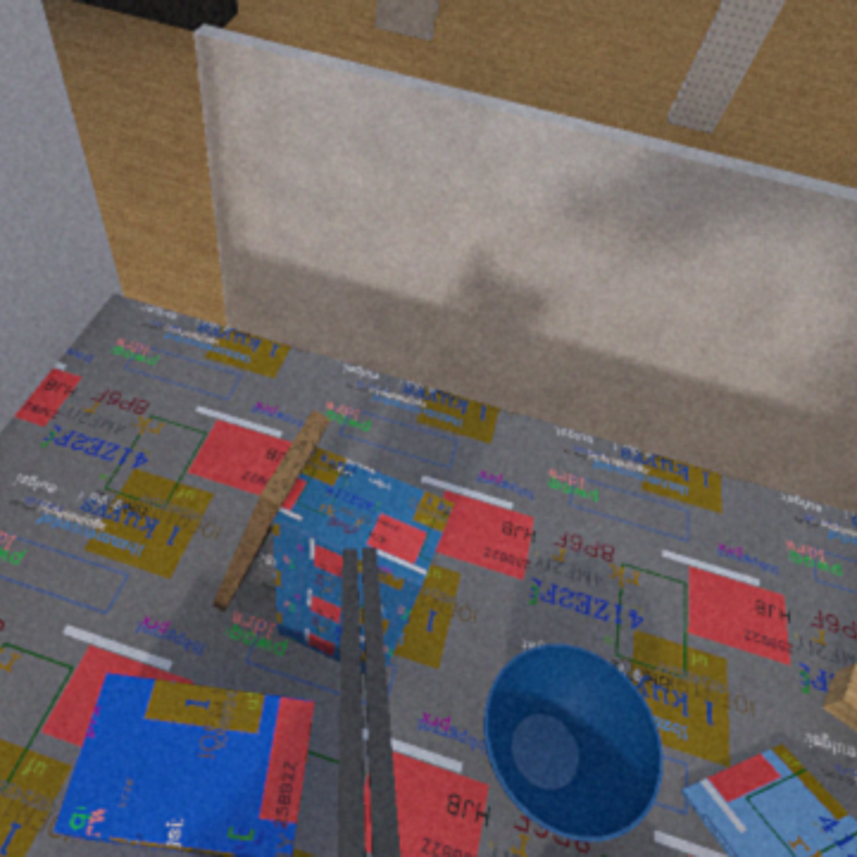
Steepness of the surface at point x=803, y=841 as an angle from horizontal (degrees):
22
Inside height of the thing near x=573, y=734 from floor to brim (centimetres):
5
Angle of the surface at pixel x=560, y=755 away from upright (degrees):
90
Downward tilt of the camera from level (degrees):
53
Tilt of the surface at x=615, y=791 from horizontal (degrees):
59
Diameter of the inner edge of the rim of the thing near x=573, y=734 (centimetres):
9
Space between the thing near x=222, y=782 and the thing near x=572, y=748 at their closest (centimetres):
9
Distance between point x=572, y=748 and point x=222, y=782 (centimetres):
20
